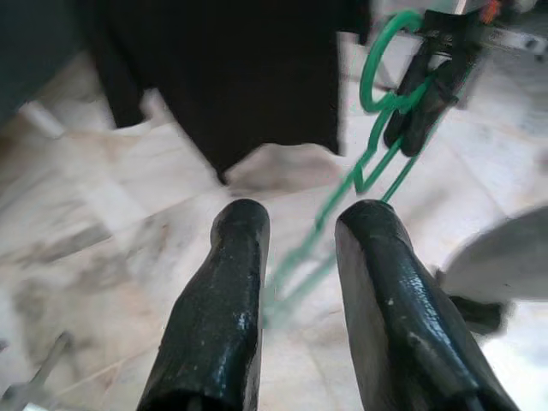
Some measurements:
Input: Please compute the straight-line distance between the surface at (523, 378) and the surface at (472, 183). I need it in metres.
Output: ~0.455 m
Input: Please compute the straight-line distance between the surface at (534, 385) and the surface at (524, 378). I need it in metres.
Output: ~0.019 m
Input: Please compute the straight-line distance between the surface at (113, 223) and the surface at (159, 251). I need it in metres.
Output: ~0.176 m
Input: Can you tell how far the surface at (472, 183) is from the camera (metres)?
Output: 0.893 m from the camera.
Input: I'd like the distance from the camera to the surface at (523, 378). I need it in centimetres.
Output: It's 68.7 cm away.
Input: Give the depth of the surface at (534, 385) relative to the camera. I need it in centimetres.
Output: Somewhere near 68.0 cm.
